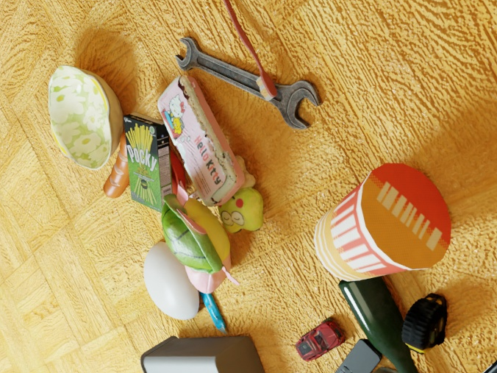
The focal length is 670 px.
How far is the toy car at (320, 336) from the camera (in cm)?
98.7
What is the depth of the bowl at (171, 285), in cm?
120.5
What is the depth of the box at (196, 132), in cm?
98.7
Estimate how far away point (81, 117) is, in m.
1.166
